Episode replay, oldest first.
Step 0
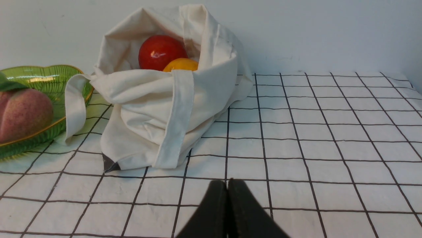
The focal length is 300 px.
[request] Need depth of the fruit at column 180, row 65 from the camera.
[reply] 18.1 inches
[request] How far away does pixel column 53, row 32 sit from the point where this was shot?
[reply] 21.8 inches
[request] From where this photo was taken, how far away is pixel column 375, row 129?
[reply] 18.0 inches
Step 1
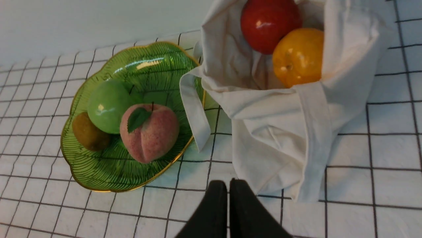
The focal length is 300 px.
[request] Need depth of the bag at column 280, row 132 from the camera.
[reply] 14.9 inches
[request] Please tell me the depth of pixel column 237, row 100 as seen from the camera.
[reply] 13.9 inches
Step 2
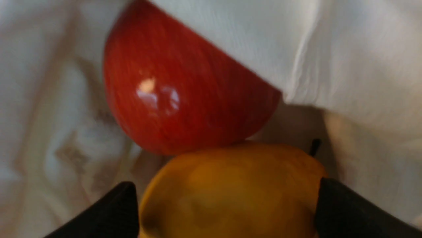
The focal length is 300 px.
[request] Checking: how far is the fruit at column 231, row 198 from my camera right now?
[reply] 4.1 inches
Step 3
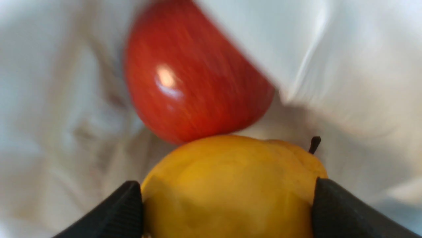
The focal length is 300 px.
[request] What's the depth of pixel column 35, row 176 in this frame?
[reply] 6.7 inches
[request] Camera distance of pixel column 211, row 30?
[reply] 5.2 inches
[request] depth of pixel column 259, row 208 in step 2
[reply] 4.1 inches
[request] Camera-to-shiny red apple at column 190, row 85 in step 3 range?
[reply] 5.3 inches
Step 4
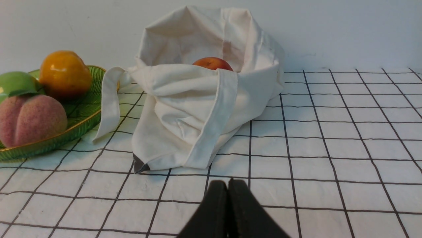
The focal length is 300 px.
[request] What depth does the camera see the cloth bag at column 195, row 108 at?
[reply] 14.7 inches
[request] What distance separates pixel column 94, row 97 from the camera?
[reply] 20.1 inches
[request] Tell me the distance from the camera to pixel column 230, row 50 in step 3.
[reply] 5.3 inches
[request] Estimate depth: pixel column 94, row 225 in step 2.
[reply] 3.2 inches
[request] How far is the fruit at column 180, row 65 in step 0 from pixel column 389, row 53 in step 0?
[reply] 16.7 inches
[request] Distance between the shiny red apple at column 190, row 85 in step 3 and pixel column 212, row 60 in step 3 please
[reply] 0.6 inches
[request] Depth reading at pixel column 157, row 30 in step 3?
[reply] 5.4 inches
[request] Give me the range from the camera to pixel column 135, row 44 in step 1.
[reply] 22.1 inches
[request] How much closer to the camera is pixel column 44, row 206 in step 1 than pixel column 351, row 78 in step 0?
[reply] 5.4 inches
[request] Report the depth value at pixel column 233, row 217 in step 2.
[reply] 4.1 inches
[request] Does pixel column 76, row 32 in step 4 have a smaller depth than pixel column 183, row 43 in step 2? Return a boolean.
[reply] false
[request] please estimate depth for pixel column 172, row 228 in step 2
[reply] 4.2 inches
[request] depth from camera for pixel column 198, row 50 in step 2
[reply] 4.2 inches
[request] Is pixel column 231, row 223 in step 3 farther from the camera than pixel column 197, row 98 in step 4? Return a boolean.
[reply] false
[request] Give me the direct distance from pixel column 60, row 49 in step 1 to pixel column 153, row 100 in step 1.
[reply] 10.6 inches
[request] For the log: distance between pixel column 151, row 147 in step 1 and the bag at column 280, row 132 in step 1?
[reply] 6.6 inches
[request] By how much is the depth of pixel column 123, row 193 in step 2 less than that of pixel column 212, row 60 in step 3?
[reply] 1.3 inches
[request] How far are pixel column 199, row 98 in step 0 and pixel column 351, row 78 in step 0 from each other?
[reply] 14.5 inches
